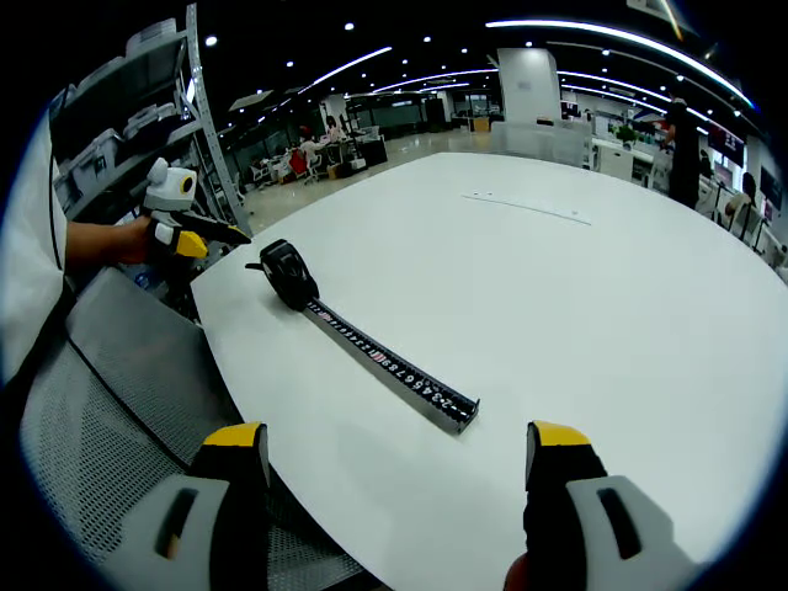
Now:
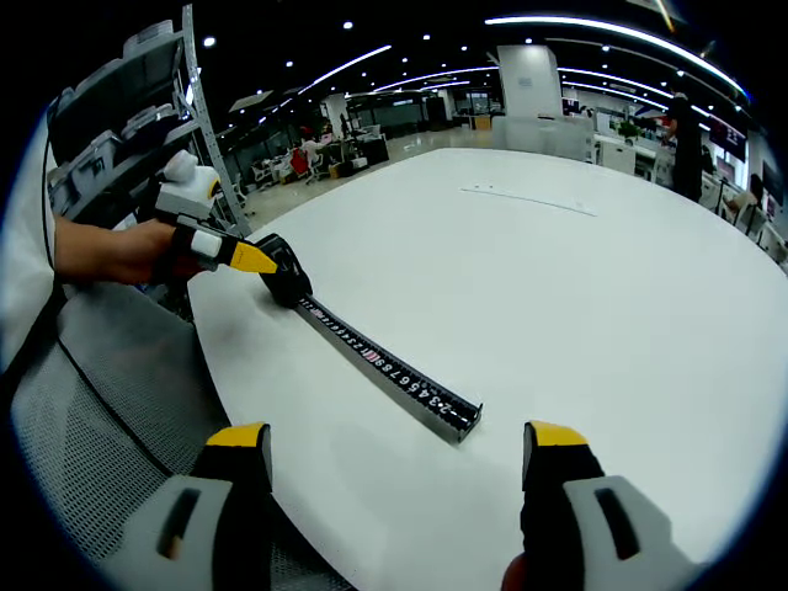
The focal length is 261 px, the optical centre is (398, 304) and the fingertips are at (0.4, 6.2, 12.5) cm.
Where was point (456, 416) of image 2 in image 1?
[456, 410]
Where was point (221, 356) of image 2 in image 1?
[228, 355]
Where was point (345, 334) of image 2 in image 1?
[353, 336]
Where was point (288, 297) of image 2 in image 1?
[296, 300]
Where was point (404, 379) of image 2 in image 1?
[409, 378]
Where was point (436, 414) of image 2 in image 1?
[438, 408]
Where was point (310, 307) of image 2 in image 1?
[318, 310]
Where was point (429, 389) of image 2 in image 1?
[431, 387]
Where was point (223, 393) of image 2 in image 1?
[233, 390]
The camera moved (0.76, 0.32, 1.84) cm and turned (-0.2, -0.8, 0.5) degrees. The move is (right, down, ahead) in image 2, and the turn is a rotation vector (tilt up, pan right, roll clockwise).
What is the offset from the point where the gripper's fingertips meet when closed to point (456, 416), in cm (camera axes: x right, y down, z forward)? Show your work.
Match in image 1: (456, 410)
Lens distortion: small
Corrected for the turn = (456, 410) rotated by (0.2, 0.8, -0.5) degrees = (461, 409)
Disparity in y = 409 − 416 = -7 px, too small to triangulate
Estimated depth ≈ 16.0 cm
Right of the camera ≈ 3.9 cm
Down from the camera ≈ 7.4 cm
Offset = (right, down, depth) − fingertips = (3.9, 7.4, 16.0) − (0.4, 6.2, 12.5) = (3.5, 1.2, 3.5) cm
Between the fingers? no
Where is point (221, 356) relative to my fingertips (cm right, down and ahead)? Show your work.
Match in image 1: (228, 355)
Lens distortion: too large to triangulate
Estimated depth ≈ 26.8 cm
Right of the camera ≈ -22.4 cm
Down from the camera ≈ 6.5 cm
Offset = (right, down, depth) − fingertips = (-22.4, 6.5, 26.8) − (0.4, 6.2, 12.5) = (-22.8, 0.3, 14.3) cm
Between the fingers? no
